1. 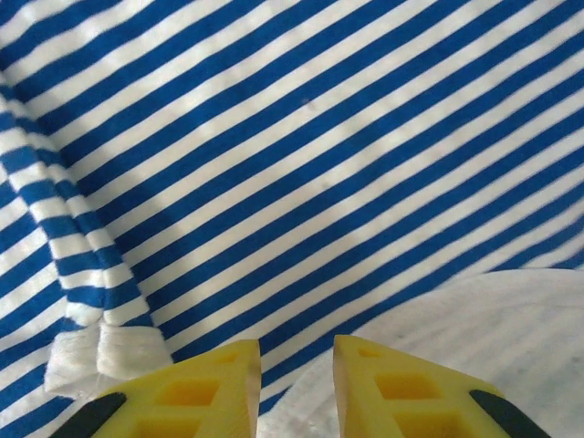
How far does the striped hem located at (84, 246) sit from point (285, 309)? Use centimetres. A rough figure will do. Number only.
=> 6
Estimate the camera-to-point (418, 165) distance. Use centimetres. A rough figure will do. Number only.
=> 10
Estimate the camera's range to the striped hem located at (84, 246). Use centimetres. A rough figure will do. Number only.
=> 10
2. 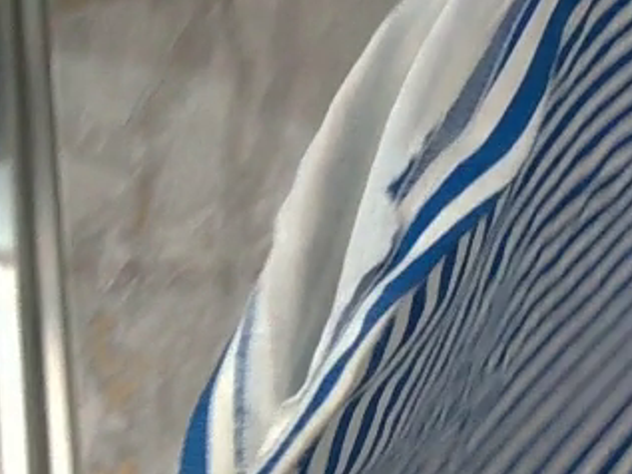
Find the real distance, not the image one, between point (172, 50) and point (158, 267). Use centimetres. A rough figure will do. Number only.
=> 10
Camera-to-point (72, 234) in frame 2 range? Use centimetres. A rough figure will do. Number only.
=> 30
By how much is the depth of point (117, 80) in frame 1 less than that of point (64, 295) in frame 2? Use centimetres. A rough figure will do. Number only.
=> 19
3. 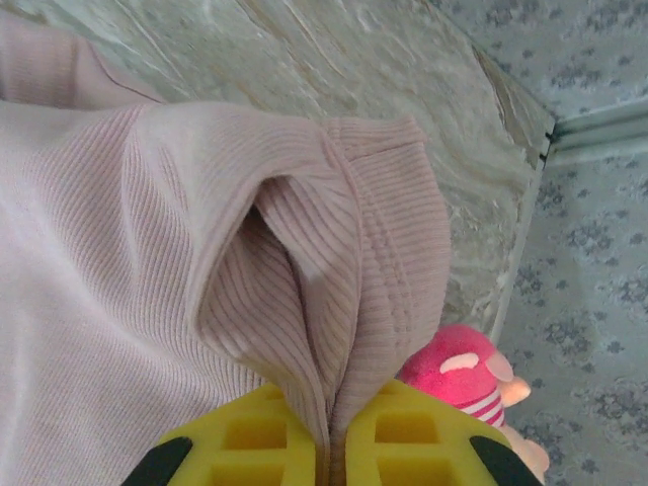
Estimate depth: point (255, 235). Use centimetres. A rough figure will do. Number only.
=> 7
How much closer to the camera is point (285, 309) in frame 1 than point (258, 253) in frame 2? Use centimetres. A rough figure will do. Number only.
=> 20
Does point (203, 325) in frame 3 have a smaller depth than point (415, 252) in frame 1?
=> yes
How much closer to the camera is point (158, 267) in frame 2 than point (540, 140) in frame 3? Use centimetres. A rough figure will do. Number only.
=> 15
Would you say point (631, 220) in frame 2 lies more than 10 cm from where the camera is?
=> yes
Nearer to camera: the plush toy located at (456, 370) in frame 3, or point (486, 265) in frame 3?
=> plush toy located at (456, 370) in frame 3
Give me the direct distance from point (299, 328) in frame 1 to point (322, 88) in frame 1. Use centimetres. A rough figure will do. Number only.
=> 7
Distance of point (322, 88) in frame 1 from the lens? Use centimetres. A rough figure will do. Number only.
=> 10
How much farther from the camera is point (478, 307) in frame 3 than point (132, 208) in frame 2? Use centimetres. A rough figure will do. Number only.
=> 9
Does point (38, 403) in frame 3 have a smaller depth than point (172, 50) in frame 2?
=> yes
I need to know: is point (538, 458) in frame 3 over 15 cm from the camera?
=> yes
